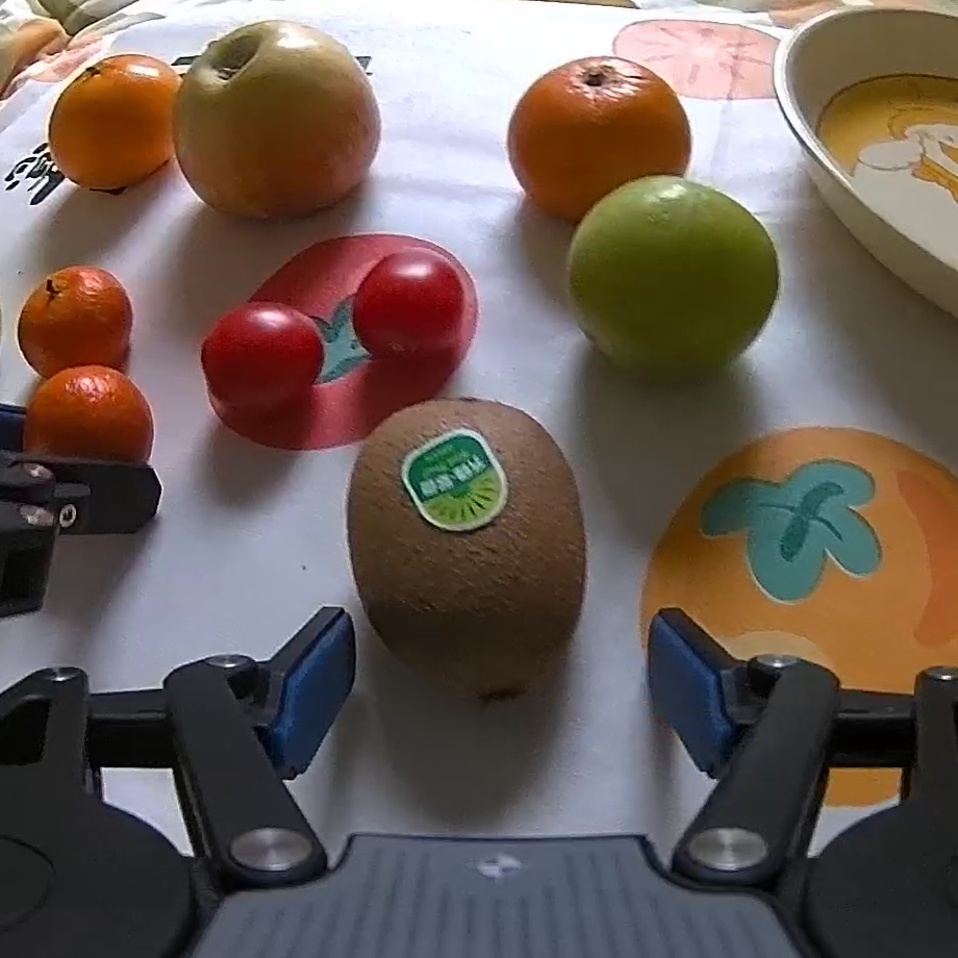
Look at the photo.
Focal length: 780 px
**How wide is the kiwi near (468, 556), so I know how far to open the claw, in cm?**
4.8 centimetres.

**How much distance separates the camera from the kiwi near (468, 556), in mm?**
145 millimetres.

